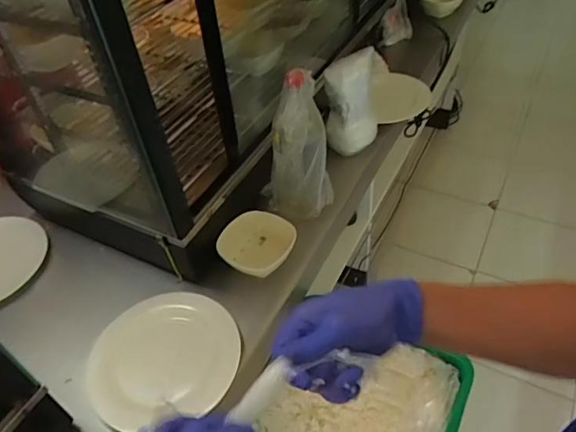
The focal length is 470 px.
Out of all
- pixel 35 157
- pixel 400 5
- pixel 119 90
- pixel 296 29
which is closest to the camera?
pixel 119 90

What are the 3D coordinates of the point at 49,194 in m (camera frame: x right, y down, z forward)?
(-0.446, -0.040, 0.876)

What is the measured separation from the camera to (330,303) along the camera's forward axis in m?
0.456

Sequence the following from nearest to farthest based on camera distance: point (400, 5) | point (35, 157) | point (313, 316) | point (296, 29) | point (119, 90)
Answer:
point (313, 316) → point (119, 90) → point (35, 157) → point (296, 29) → point (400, 5)

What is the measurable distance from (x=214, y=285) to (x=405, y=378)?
14.89 inches

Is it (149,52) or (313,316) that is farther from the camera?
(149,52)

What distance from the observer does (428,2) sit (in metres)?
1.473

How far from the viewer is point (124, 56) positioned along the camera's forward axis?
21.40 inches

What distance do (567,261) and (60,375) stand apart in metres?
1.896

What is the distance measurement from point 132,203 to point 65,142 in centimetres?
15.3

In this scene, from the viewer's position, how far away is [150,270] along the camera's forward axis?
89.5 cm

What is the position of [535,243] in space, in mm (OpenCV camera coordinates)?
(985, 111, 1906)

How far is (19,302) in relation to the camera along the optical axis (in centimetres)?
82.2

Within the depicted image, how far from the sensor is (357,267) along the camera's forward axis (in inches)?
66.38

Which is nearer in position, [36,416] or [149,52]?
[36,416]

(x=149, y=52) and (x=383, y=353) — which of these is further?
(x=149, y=52)

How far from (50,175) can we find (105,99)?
313 mm

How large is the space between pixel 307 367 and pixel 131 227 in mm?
508

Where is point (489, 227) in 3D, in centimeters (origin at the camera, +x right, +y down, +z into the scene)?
(81.1, 4.6, 191.8)

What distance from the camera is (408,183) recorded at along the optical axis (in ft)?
7.297

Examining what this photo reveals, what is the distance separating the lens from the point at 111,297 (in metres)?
0.866

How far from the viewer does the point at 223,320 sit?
0.793m

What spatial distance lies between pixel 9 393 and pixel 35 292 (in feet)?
0.921
